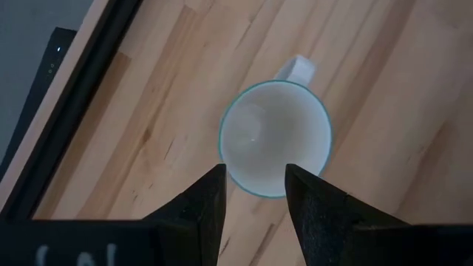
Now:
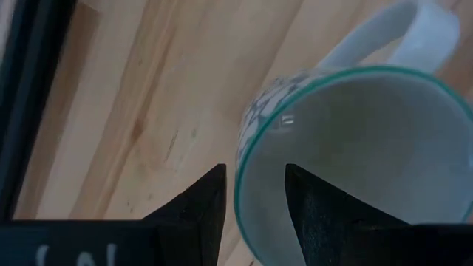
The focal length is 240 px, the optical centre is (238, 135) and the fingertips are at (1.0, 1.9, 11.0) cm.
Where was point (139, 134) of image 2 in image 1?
[147, 139]
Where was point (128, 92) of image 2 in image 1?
[142, 110]
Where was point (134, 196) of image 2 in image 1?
[139, 185]
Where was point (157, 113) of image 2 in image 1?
[161, 124]
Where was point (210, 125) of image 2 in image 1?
[197, 132]
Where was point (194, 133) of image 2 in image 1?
[186, 137]
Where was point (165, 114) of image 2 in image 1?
[166, 125]
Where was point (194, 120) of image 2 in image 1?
[186, 129]
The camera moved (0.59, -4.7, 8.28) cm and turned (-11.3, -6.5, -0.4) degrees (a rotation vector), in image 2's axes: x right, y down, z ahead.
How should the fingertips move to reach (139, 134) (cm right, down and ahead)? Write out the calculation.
Same point in image 1: (147, 139)
Lens distortion: small
Corrected for the turn = (147, 139) rotated by (11.3, 6.5, 0.4) degrees = (176, 91)
Parallax in y = 91 - 134 = -43 px
Pixels from centre = 91 - 135 = -44 px
Depth = (focal length × move down - pixels from centre × move ahead) / parallax = (240 × (-4.7) - (-44) × 8.28) / (-43) = (-1128 - (-364.32)) / (-43) = -763.68 / (-43) = 17.8 cm
Right of the camera = (x - centre x) × depth / focal length = (139 - 238) × 17.8 / 240 = -7.3 cm
Down from the camera = (y - centre y) × depth / focal length = (134 - 135) × 17.8 / 240 = -0.1 cm
From the fingertips = (right, down, depth) - fingertips = (-7.3, -0.1, 17.8) - (1.0, 1.9, 11.0) = (-8.3, -2.0, 6.8) cm
Is that point where the fingertips would close? no
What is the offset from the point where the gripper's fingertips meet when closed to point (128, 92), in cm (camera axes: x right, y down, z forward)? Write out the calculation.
Same point in image 1: (142, 110)
Lens distortion: small
Corrected for the turn = (142, 110) rotated by (11.3, 6.5, 0.4) degrees = (170, 62)
Parallax in x = 170 - 128 = 42 px
Pixels from centre = 170 - 238 = -68 px
Depth = (focal length × move right - pixels from centre × move ahead) / parallax = (240 × 0.59 - (-68) × 8.28) / 42 = (141.6 - (-563.04)) / 42 = 704.64 / 42 = 16.8 cm
Right of the camera = (x - centre x) × depth / focal length = (128 - 238) × 16.8 / 240 = -7.7 cm
Down from the camera = (y - centre y) × depth / focal length = (92 - 135) × 16.8 / 240 = -3.0 cm
From the fingertips = (right, down, depth) - fingertips = (-7.7, -3.0, 16.8) - (1.0, 1.9, 11.0) = (-8.7, -4.9, 5.8) cm
Is that point where the fingertips would close? no
